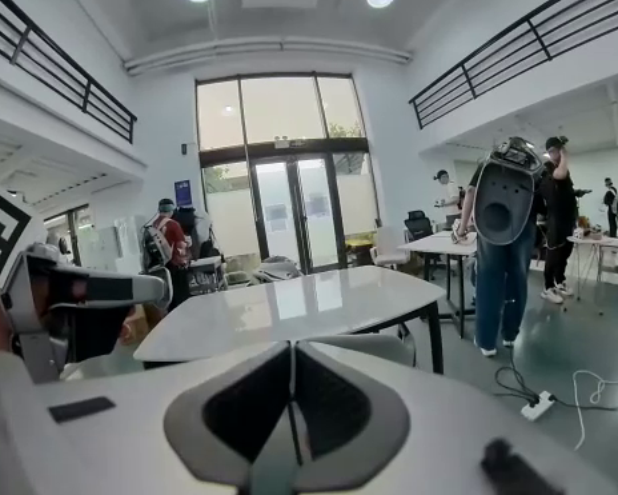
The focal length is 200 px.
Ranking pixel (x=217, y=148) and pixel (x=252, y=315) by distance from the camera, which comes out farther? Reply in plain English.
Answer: Given pixel (x=217, y=148) and pixel (x=252, y=315), the farther one from the lens is pixel (x=217, y=148).
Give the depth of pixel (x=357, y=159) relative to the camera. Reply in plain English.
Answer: The depth of pixel (x=357, y=159) is 415cm.
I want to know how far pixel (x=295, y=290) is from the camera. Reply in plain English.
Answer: Pixel (x=295, y=290) has a depth from the camera of 103cm.
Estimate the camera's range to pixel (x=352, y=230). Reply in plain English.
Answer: Pixel (x=352, y=230) has a depth from the camera of 423cm.
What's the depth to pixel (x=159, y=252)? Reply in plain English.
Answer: In this image, the depth of pixel (x=159, y=252) is roughly 186cm.
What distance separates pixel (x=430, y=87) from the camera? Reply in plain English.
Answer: Relative to the camera, pixel (x=430, y=87) sits at a depth of 328cm.
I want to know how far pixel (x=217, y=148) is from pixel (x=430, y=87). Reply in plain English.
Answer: The estimated distance from pixel (x=430, y=87) to pixel (x=217, y=148) is 463cm.
